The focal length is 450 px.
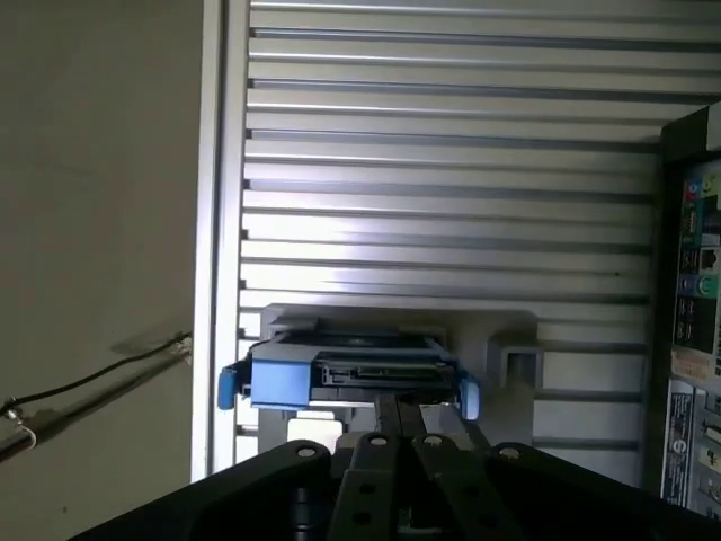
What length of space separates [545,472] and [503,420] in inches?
10.51

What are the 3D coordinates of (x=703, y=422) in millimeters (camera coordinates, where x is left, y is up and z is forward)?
(-234, -99, 300)

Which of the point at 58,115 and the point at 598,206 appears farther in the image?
the point at 58,115

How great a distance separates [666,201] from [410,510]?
13.62 inches

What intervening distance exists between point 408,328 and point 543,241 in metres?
0.13

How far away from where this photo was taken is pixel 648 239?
0.35 metres

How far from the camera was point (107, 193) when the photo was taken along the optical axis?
3.887 ft

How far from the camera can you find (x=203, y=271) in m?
0.36

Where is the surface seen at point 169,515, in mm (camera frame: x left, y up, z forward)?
(37, -46, 86)

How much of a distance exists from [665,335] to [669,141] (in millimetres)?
147

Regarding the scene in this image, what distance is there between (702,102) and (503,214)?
0.18 m

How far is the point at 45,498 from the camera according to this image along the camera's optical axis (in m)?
1.20

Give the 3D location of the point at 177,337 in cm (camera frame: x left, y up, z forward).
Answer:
(48.4, -16.1, 118.0)

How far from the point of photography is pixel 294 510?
0.347 feet

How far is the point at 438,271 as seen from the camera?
35.5cm

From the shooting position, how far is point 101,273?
1186 millimetres

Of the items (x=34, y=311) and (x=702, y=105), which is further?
(x=34, y=311)

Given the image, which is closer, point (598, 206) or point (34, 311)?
point (598, 206)

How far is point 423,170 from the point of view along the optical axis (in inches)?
13.91

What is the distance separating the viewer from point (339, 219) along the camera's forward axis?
355 millimetres

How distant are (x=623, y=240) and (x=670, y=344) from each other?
85 mm
